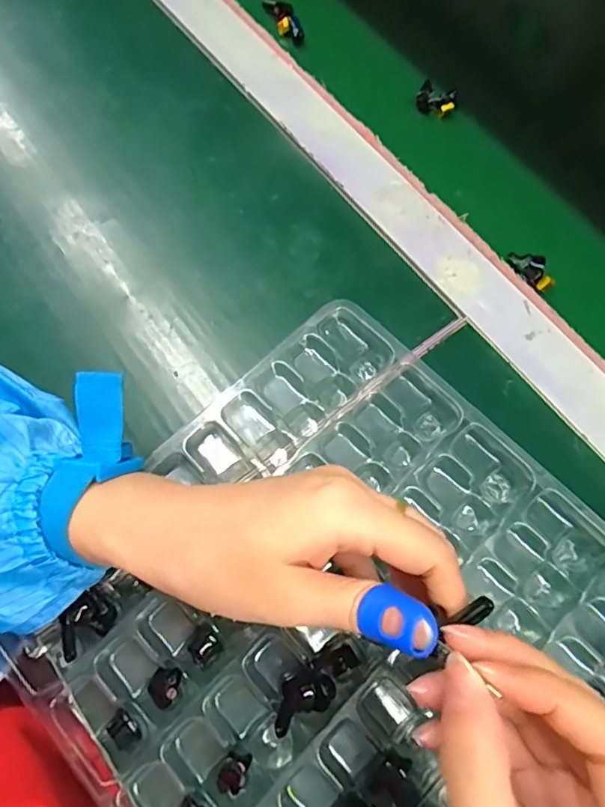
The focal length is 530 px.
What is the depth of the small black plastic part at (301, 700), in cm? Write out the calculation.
Endpoints: (274, 726), (336, 687)
Physical size ≈ 3.4 cm
Apparent size = √((336 - 274)² + (726 - 687)²) = 73 px
Distance from the camera = focal length × physical size / apparent size = 530 × 3.4 / 73 = 24.7 cm
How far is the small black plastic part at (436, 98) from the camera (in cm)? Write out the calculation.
Endpoints: (417, 93), (455, 108)
Physical size ≈ 3.1 cm
Apparent size = √((455 - 417)² + (108 - 93)²) = 41 px
Distance from the camera = focal length × physical size / apparent size = 530 × 3.1 / 41 = 40.1 cm
